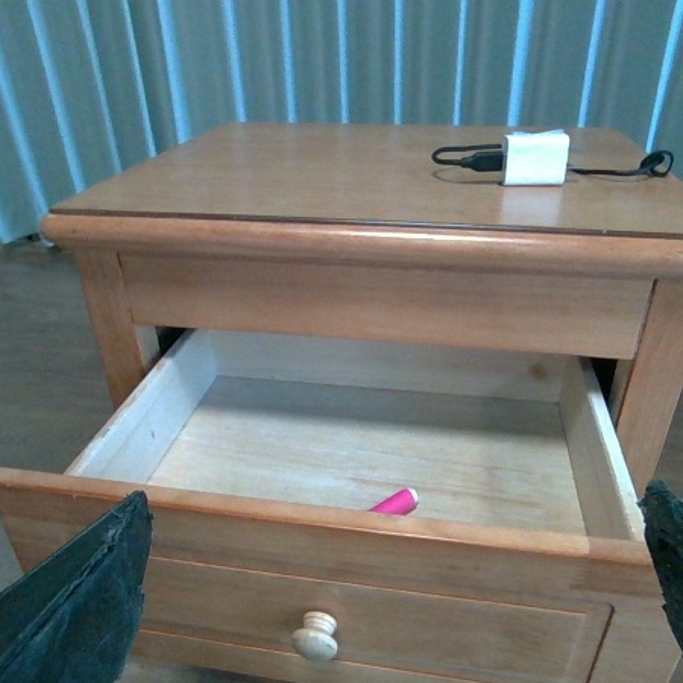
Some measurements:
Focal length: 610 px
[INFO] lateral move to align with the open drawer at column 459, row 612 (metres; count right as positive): +0.054
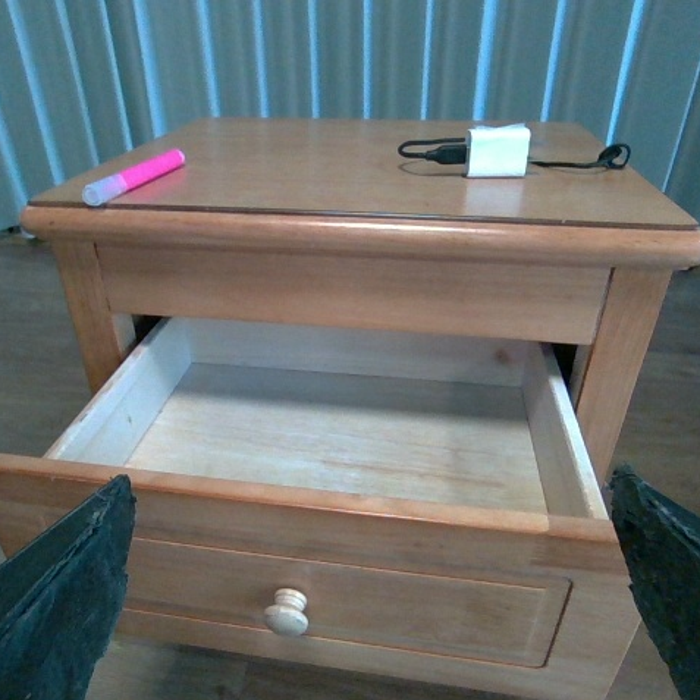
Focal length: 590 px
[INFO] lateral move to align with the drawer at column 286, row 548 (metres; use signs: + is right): -0.024
